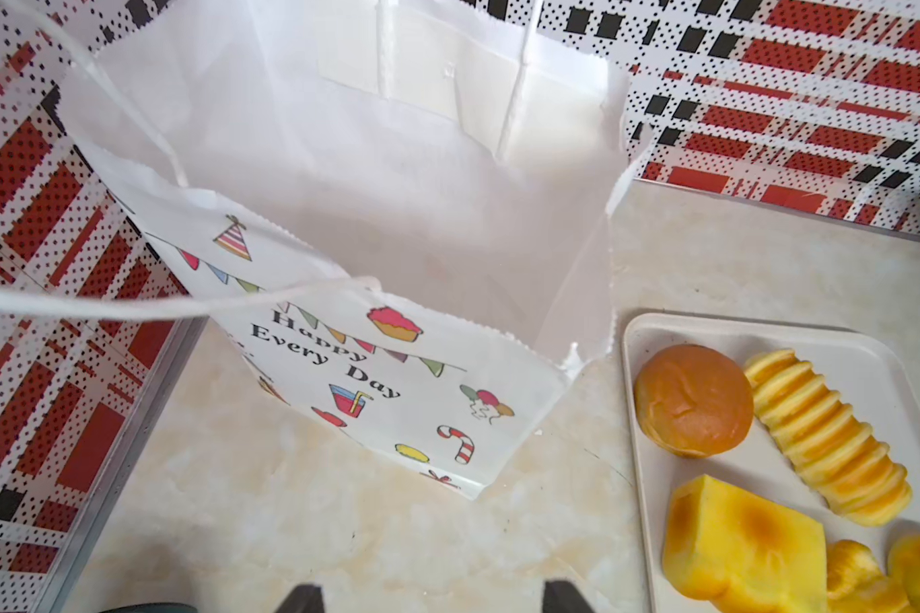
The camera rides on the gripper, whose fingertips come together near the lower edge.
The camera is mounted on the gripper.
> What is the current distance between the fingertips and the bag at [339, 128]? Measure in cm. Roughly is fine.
26 cm.
